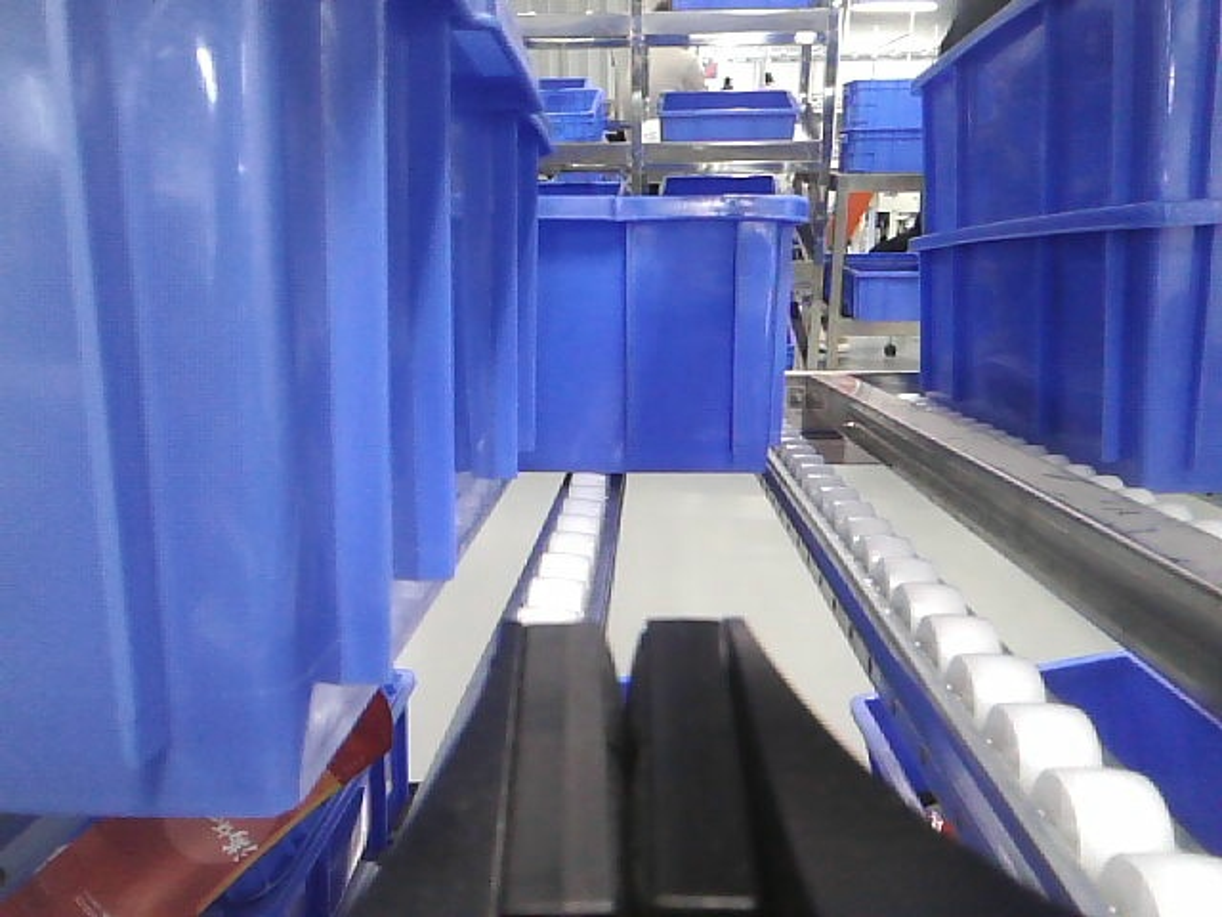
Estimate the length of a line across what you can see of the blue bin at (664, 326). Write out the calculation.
Actual size ~ 17.1 cm
Edge pixels: (654, 469), (674, 198)
Size in the image = sqrt((674 - 654)**2 + (469 - 198)**2) = 272 px
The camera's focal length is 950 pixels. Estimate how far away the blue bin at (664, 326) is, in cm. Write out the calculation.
Depth = focal length * actual size / size in the image = 950 * 17.1 / 272 = 59.7 cm
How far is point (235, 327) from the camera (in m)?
0.176
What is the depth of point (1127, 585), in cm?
42.1
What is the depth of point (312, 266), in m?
0.198
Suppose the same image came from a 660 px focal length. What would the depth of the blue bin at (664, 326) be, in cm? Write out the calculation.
Depth = focal length * actual size / size in the image = 660 * 17.1 / 272 = 41.5 cm
